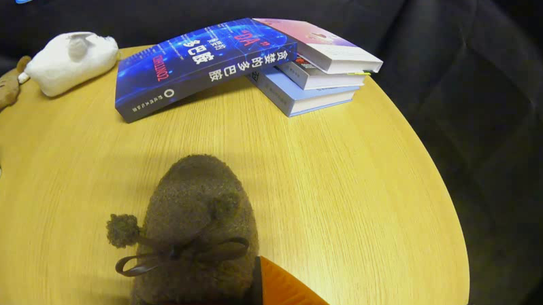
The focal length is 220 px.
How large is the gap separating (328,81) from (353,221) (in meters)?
0.233

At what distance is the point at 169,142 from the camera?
25.0 centimetres

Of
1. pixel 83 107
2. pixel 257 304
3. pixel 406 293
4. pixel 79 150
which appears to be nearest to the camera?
pixel 257 304

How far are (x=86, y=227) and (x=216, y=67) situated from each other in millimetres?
269

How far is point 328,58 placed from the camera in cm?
29.0

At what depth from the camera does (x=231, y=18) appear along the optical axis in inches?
19.73

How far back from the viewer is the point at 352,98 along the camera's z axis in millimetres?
388

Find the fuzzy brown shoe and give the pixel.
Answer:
(196, 224)

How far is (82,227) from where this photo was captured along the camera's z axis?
0.155 meters

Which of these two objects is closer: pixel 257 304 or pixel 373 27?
pixel 257 304

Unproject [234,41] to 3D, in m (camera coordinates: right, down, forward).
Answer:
(-0.051, -0.196, 0.299)

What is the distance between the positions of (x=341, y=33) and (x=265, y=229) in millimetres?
723

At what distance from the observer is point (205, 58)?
10.76 inches

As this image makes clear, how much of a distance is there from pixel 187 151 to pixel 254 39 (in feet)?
0.718

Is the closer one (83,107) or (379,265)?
(379,265)

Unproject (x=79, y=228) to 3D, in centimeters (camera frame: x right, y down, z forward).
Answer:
(-19.7, 8.6, 15.3)

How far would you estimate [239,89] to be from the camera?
0.348 metres

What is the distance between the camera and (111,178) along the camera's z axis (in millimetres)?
201
